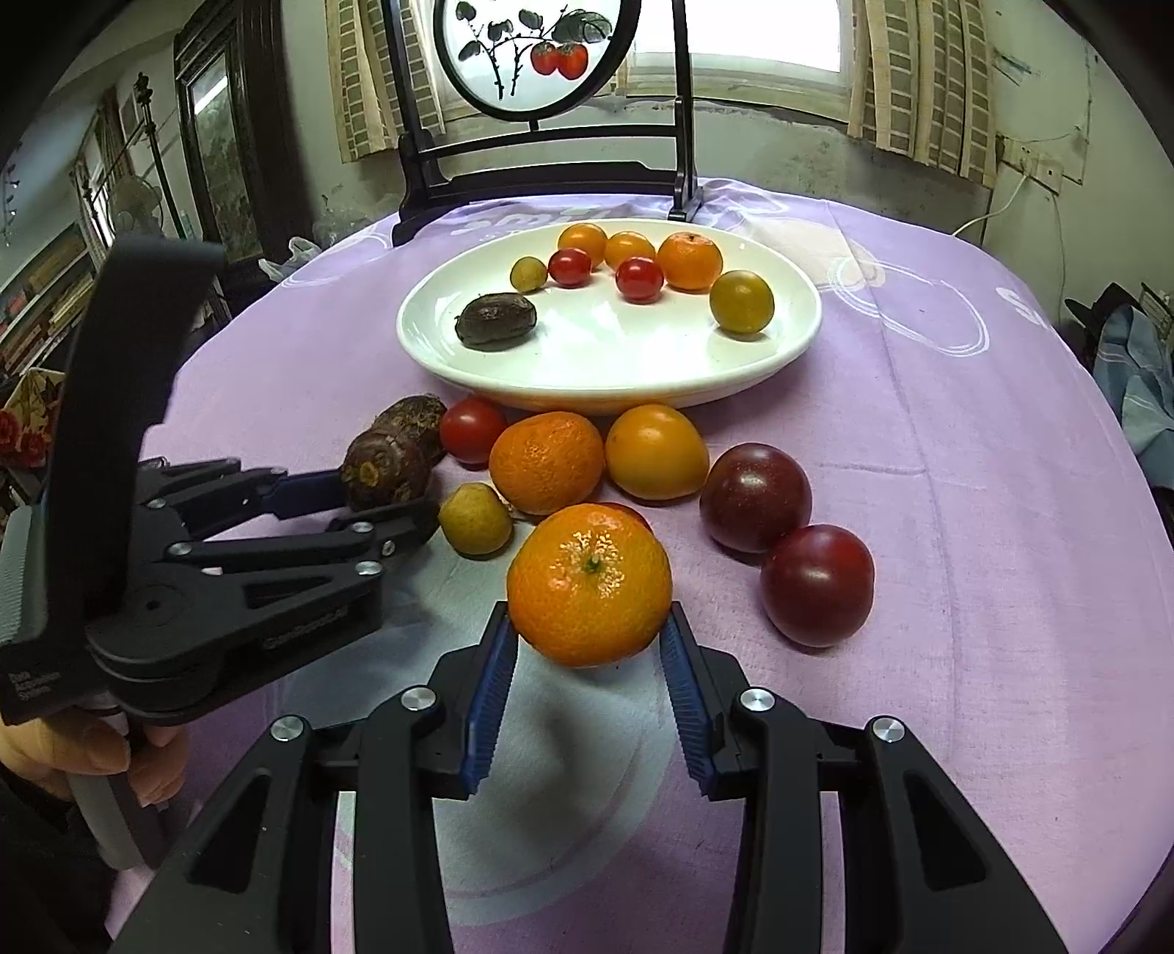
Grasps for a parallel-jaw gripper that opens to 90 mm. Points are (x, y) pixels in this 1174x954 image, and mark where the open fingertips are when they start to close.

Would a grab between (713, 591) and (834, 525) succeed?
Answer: Yes

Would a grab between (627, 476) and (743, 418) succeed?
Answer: No

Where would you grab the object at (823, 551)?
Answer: [[704, 583], [831, 509]]

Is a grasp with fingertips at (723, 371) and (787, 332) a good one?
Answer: No

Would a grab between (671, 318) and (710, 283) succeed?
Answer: No

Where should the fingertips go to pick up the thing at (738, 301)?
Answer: [[691, 332], [782, 305]]

